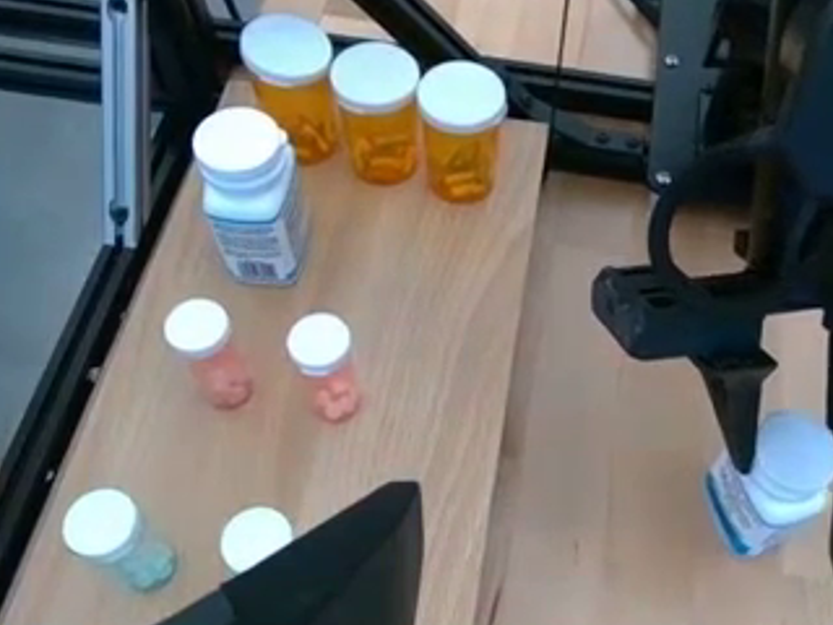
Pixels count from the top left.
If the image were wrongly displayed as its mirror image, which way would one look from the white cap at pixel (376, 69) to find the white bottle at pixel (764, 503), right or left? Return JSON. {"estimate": "left"}
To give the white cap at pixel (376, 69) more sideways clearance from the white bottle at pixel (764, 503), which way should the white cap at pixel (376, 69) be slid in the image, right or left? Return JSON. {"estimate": "left"}
